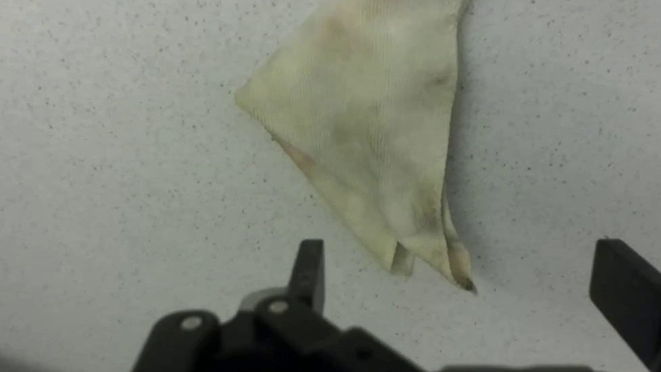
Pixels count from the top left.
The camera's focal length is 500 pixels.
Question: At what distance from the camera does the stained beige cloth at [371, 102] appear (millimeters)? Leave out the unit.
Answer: 315

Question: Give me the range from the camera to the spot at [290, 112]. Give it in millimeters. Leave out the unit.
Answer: 327

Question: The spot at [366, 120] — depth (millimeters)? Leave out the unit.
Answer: 322

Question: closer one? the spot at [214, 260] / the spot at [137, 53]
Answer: spot at [137, 53]

